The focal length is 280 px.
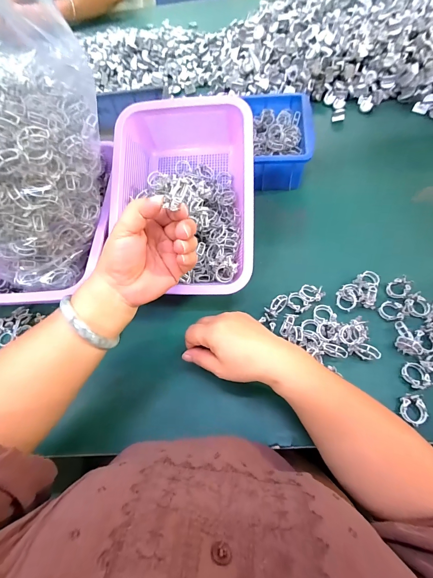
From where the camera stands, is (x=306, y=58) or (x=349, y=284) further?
(x=306, y=58)

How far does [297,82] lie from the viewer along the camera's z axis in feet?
1.882

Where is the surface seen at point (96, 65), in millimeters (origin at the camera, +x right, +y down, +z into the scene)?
(-276, -515, 652)

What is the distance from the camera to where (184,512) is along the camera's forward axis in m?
0.201

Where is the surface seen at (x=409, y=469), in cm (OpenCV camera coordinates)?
(17.2, 16.1, 25.2)

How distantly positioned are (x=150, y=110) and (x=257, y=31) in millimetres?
418

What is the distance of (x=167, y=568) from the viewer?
0.549ft

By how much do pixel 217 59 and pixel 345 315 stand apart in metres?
0.670

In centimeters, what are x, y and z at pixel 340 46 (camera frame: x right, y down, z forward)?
(25.1, -49.0, 57.1)

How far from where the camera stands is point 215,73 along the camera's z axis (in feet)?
2.140

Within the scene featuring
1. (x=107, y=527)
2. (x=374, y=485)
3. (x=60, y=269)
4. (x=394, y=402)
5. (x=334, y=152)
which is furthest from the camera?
(x=334, y=152)

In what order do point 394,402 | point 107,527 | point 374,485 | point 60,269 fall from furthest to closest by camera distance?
point 60,269
point 394,402
point 374,485
point 107,527

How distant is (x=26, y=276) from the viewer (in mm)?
375

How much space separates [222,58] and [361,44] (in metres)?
0.297

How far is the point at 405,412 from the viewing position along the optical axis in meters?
0.317

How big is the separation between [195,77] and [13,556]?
0.835 meters

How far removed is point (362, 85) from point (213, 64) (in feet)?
1.113

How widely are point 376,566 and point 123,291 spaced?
10.82 inches

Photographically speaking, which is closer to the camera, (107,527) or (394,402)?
(107,527)

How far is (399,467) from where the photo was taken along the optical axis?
253 mm

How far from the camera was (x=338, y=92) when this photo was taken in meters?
0.585

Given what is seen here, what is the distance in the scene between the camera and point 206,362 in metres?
0.314

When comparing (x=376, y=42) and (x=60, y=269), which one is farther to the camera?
(x=376, y=42)
